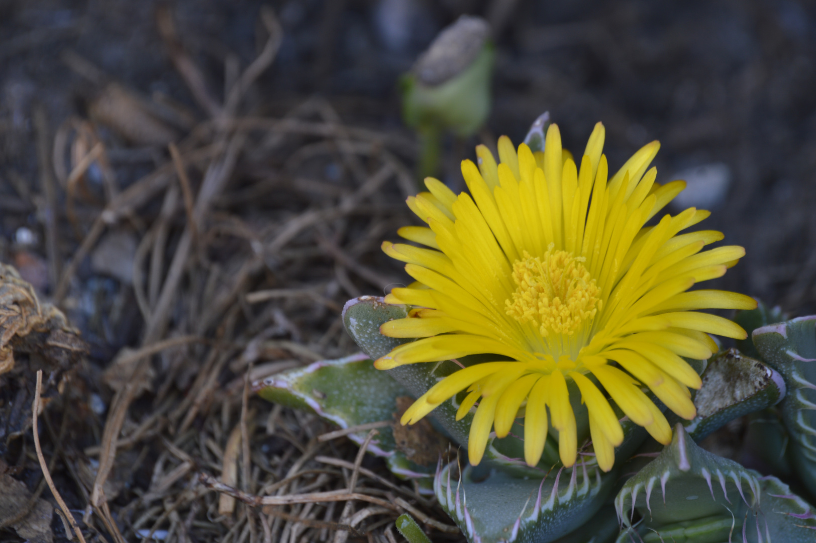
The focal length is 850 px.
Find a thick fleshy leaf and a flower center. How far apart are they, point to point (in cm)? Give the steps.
Thick fleshy leaf: at (445, 413), depth ~ 11.3 cm
Flower center: at (553, 292), depth ~ 12.0 cm
Difference across the image ~ 2.2 cm
Depth difference = 12.0 - 11.3 = 0.7 cm
Distance = sqrt(difference across the image**2 + depth difference**2) = sqrt(2.2**2 + 0.7**2) = 2.3 cm
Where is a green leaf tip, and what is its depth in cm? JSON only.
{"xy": [685, 485], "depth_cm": 10.3}
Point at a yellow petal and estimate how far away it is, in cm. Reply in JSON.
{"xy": [563, 418], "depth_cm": 9.8}
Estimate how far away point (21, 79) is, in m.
0.18
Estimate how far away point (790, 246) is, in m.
0.17
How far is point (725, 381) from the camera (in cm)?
11.3
